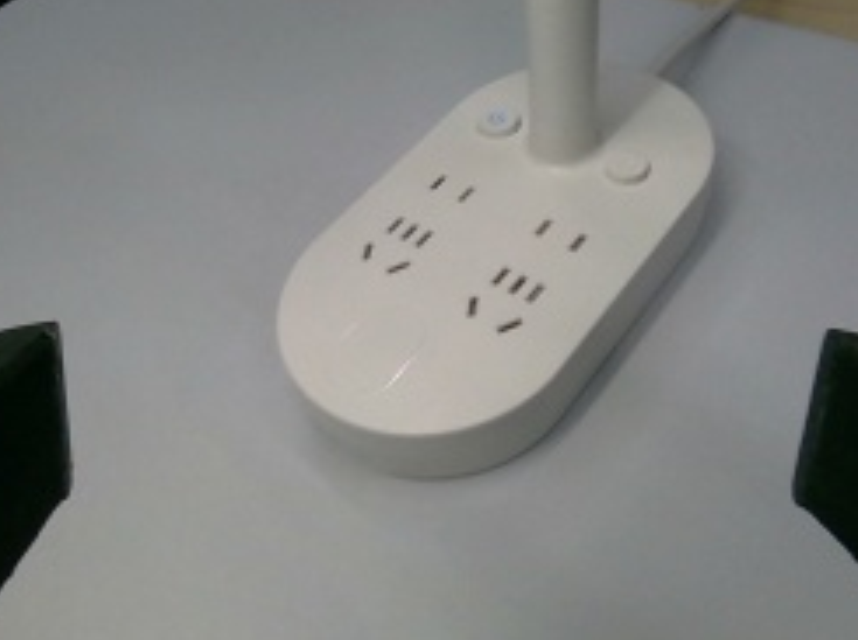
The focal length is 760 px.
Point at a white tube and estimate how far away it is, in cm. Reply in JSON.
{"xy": [558, 68], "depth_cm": 23.5}
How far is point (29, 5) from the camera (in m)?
0.51
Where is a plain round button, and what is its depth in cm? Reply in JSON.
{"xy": [628, 166], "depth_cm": 25.4}
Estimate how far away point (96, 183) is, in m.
0.37
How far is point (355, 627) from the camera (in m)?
0.21
